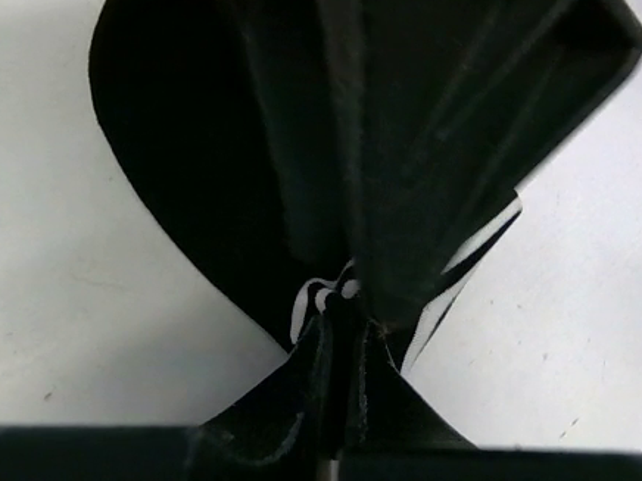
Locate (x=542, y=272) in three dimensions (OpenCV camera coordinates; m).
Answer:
(0.084, 0.012, 0.211)

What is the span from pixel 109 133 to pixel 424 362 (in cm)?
11.1

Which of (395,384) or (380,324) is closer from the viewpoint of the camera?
(395,384)

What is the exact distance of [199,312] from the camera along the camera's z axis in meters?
0.152

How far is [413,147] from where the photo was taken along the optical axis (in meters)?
0.112

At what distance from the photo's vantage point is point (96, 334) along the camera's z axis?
0.459 feet

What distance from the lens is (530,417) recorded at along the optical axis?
0.194 meters

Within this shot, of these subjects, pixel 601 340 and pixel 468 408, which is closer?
pixel 468 408

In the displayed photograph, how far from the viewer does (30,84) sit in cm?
14.5

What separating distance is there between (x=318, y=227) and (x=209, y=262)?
0.030 meters

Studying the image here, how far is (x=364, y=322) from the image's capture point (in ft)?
0.448

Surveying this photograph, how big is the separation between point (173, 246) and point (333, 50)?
72 millimetres

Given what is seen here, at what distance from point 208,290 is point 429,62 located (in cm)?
8.3

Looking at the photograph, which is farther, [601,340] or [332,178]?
[601,340]

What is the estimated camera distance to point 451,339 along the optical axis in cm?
18.5

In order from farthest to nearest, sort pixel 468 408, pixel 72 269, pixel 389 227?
pixel 468 408, pixel 72 269, pixel 389 227

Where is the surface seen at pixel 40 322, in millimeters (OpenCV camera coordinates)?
(-63, 19, 135)

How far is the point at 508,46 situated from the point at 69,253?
108mm

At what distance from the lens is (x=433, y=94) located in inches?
4.27

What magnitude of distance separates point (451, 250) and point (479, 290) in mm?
73

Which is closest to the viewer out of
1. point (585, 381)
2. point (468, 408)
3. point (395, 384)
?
point (395, 384)

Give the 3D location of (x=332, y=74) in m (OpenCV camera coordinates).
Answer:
(0.002, -0.030, 0.107)

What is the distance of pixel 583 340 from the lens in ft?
0.701
